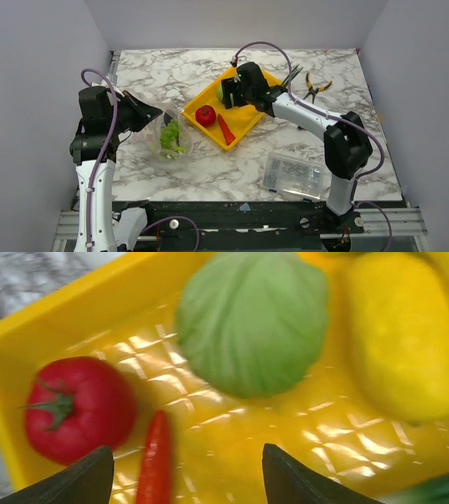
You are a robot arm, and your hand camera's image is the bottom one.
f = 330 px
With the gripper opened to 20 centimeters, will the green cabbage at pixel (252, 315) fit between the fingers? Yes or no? Yes.
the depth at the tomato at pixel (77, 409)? 21.6 centimeters.
